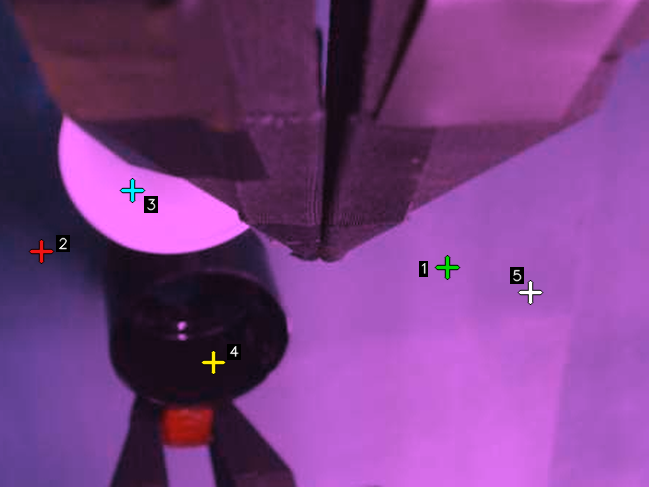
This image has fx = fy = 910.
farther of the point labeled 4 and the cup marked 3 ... the point labeled 4
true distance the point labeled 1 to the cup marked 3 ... 18 centimetres
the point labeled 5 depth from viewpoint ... 47 centimetres
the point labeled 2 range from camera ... 39 centimetres
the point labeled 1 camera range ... 45 centimetres
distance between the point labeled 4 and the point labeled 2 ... 9 centimetres
